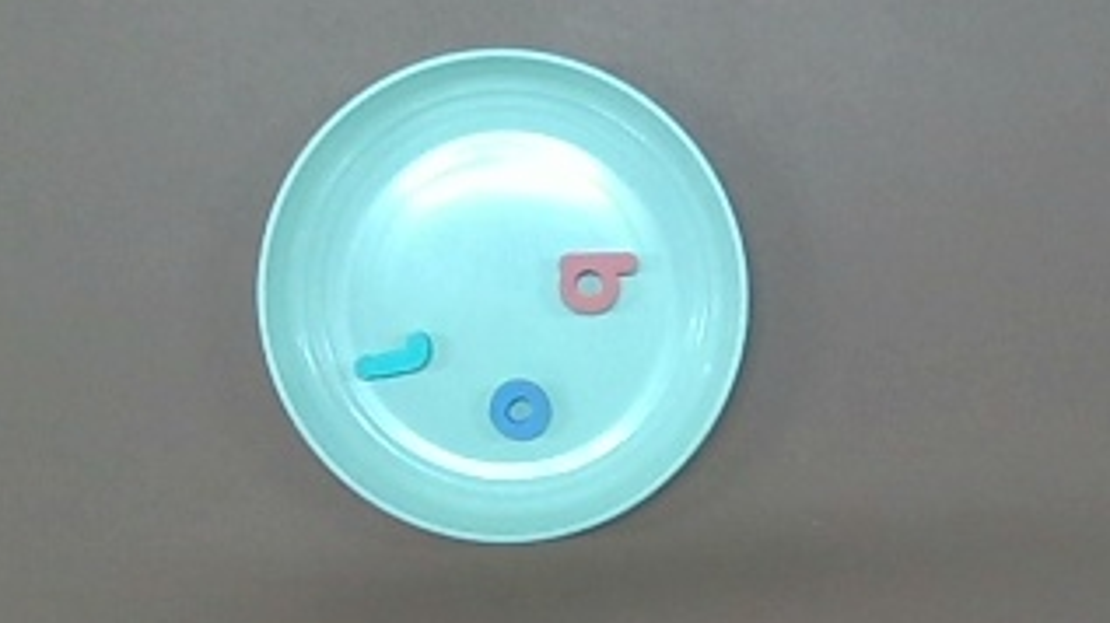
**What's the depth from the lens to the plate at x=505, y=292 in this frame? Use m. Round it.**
0.57 meters

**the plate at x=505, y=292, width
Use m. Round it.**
0.20 meters

